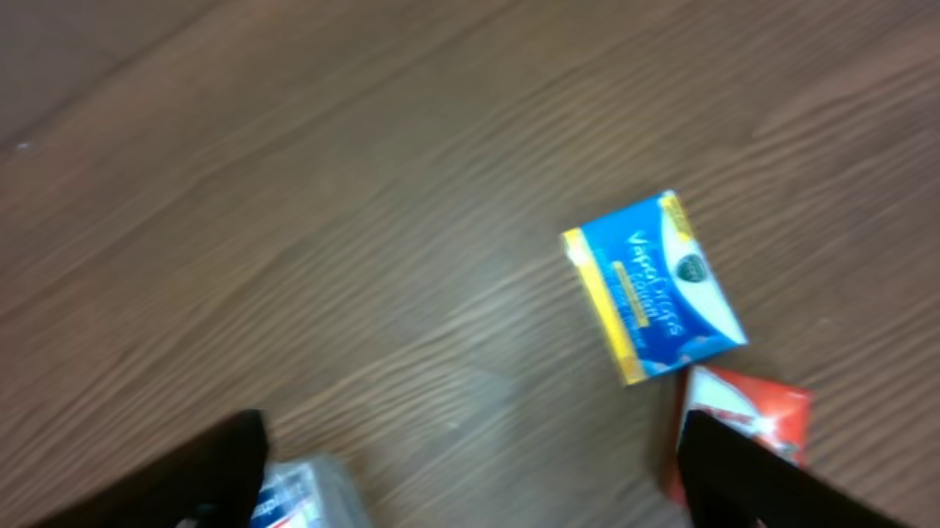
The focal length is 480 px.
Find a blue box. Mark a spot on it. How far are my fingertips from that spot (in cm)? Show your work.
Where the fingertips would meet: at (464, 436), depth ≈ 9.5 cm
Blue box: at (670, 324), depth ≈ 31.2 cm
Forward = object depth - fingertip depth = 31.2 - 9.5 = 21.7 cm
Right of the fingertips ≈ 13.5 cm
Down from the fingertips ≈ 0.7 cm
Distance = √(forward² + right² + down²) = √(21.7² + 13.5² + 0.7²) = 25.6 cm
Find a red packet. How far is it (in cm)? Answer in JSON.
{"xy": [761, 405], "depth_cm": 29.4}
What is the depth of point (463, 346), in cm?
35.8
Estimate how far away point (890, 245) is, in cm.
32.6
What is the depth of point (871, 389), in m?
0.313
